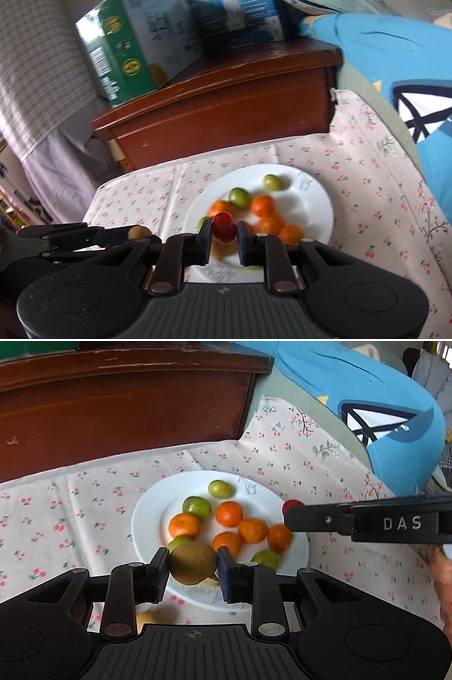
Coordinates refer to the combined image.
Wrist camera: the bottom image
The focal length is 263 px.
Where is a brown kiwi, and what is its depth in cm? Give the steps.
Pixel: (193, 564)
Edges: (190, 538), (194, 584)
Apparent size = √((194 − 190)² + (584 − 538)²) = 46 px
Actual size ≈ 2.6 cm
Depth = focal length × actual size / apparent size = 263 × 2.6 / 46 = 14.9 cm
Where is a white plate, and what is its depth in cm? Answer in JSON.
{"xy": [150, 525], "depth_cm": 28.1}
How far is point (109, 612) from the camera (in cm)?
6.8
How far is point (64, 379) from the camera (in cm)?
24.3
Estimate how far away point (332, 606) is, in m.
0.07
